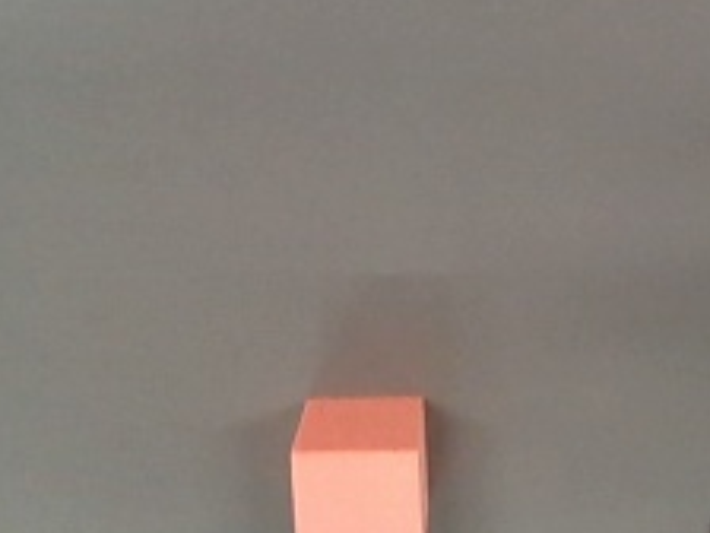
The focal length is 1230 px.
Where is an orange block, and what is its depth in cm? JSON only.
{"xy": [356, 455], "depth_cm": 57.8}
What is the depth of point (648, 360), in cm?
62.1
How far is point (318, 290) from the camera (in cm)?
61.4
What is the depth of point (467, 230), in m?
0.606
